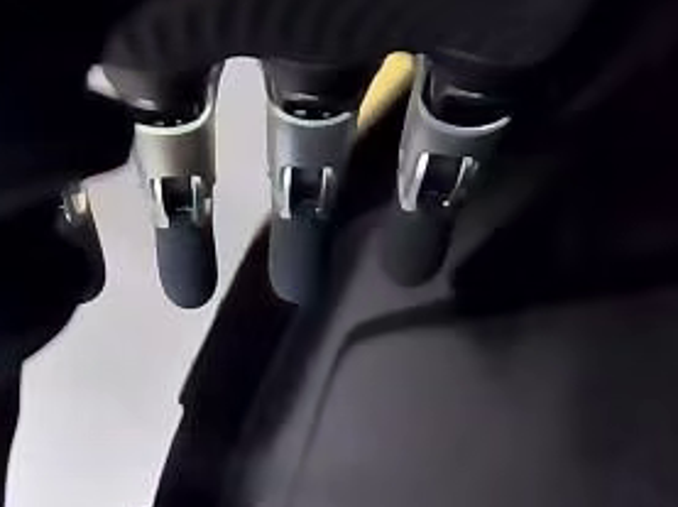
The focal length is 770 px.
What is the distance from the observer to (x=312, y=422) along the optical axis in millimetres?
175

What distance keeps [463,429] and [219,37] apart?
0.309 ft

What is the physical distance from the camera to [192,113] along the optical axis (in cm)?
12.8

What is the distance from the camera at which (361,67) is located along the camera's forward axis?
0.12 metres

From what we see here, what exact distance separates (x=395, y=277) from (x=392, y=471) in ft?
0.13

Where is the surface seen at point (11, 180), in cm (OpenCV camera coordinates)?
(-2.4, -0.5, 5.6)

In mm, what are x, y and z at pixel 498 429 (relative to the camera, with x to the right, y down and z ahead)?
(30, 32, 143)

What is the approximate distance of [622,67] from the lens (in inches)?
5.90

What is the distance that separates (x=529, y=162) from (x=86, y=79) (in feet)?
0.37

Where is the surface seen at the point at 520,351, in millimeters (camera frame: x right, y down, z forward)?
(33, 18, 145)

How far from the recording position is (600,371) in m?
0.13

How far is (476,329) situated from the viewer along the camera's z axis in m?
0.15

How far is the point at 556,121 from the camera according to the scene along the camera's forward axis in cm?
16.0

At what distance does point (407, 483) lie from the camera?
0.15m

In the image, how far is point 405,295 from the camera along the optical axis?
0.551ft
